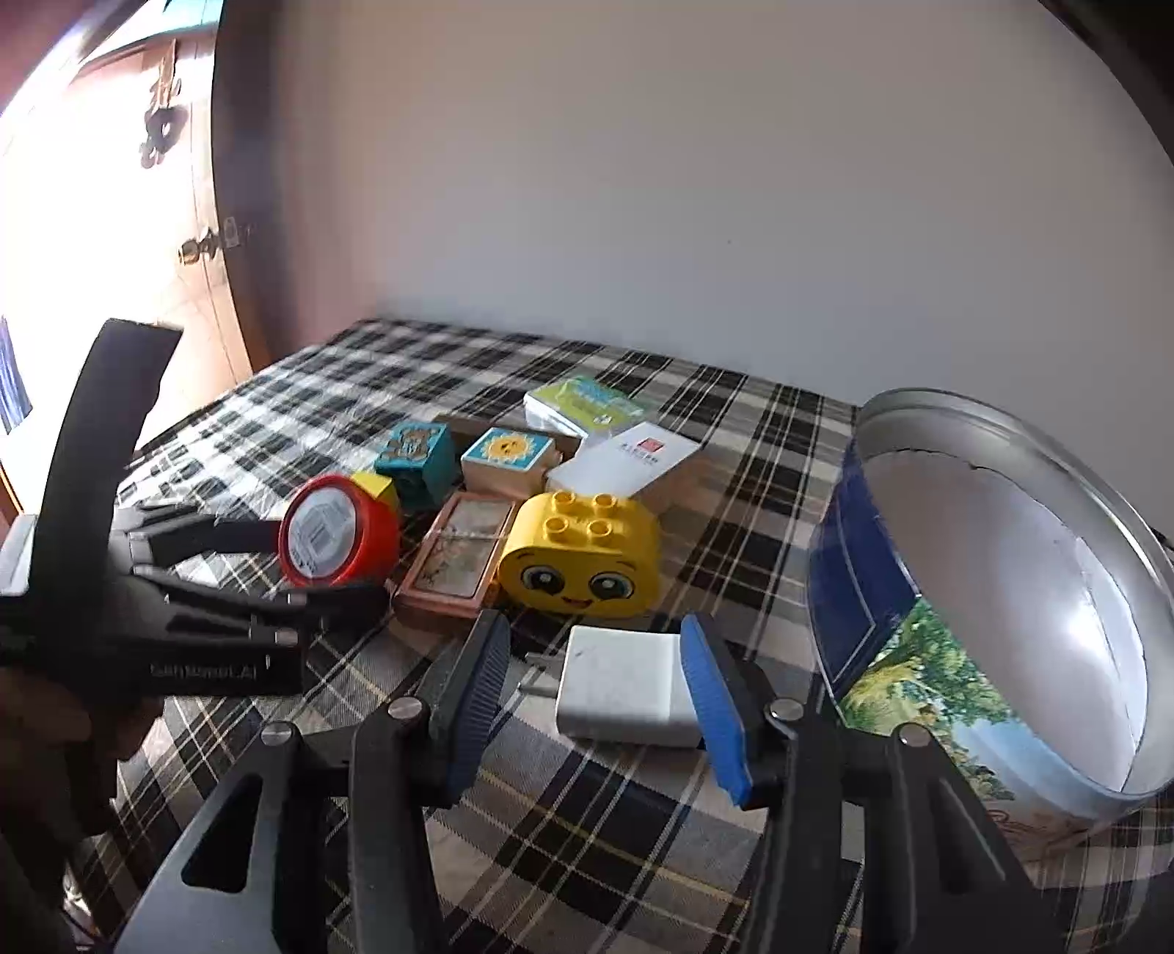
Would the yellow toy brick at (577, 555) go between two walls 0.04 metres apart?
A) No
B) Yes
A)

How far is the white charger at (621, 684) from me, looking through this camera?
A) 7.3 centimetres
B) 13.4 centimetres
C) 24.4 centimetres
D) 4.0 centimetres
B)

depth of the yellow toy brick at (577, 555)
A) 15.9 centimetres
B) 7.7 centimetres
A)

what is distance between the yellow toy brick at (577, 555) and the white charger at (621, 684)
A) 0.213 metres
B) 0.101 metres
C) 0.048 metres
C)

